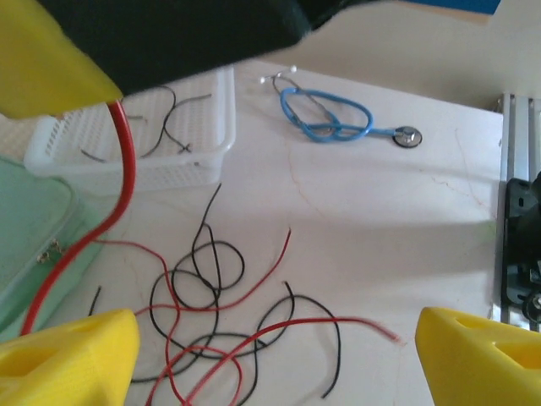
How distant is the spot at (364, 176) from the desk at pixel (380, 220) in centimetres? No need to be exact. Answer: 8
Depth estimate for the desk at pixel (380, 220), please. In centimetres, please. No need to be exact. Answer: 46
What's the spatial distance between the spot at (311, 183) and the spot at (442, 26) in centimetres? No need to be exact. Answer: 36
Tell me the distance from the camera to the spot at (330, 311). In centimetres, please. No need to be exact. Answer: 39
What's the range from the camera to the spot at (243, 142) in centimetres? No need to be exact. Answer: 55
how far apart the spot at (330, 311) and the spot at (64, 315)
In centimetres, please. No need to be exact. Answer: 32
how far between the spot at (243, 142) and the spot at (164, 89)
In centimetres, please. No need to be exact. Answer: 21
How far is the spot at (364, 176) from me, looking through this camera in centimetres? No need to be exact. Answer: 50
